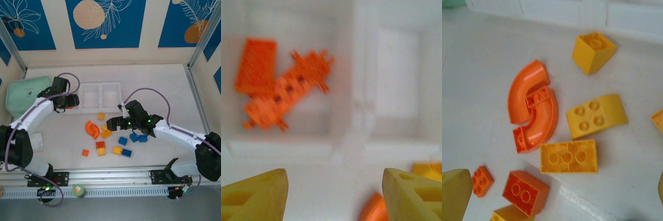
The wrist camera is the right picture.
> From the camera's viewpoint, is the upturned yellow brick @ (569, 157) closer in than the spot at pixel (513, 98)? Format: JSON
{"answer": true}
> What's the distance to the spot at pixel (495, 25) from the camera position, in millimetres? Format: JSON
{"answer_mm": 333}
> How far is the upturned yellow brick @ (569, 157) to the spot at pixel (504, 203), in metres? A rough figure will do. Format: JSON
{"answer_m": 0.13}
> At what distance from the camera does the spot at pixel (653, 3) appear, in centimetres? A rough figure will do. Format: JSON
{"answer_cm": 19}
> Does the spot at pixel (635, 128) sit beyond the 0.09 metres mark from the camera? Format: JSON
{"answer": true}
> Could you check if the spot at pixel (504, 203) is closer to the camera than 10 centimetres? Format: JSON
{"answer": false}
